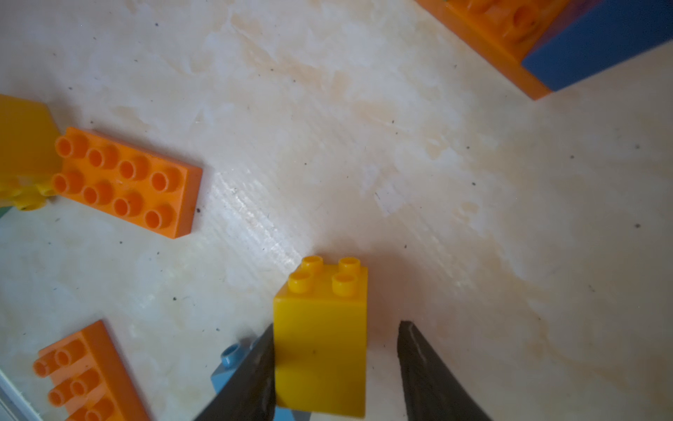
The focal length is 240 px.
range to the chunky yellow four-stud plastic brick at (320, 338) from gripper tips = 2 centimetres
